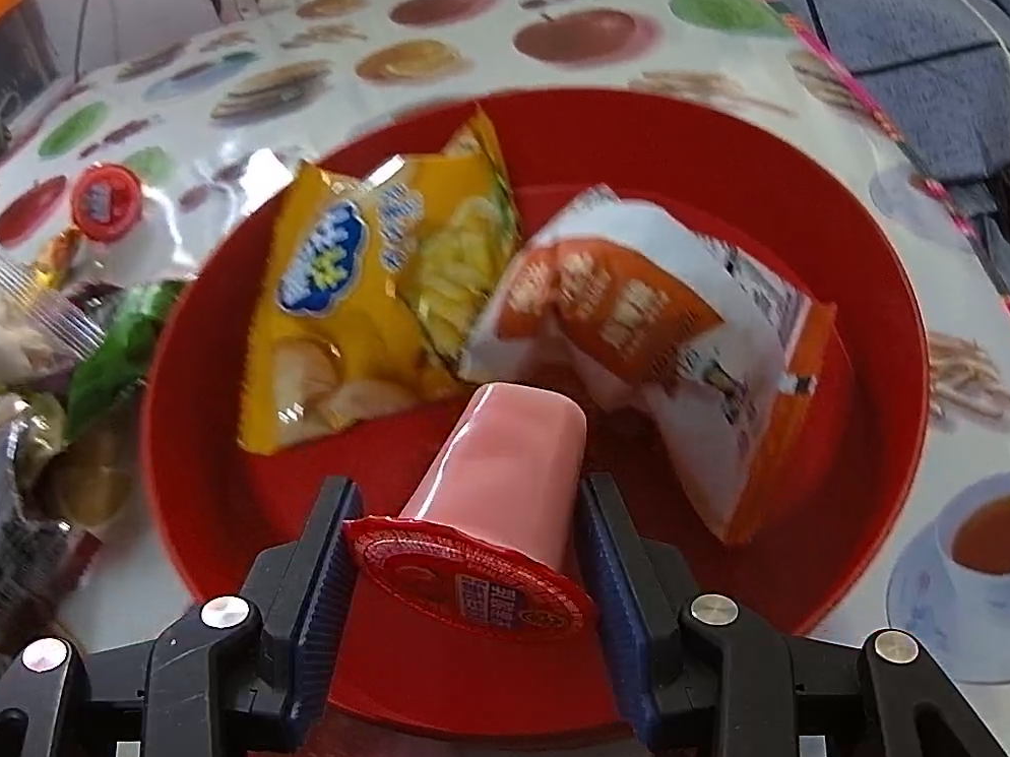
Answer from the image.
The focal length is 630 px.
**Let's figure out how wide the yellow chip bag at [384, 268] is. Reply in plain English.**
Somewhere near 8.8 centimetres.

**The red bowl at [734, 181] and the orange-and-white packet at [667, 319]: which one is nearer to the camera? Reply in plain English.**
The orange-and-white packet is the nearer one.

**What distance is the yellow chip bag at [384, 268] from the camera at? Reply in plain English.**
Roughly 17.2 centimetres from the viewpoint.

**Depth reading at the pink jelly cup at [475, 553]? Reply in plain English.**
The camera is 9.1 centimetres from the pink jelly cup at [475, 553].

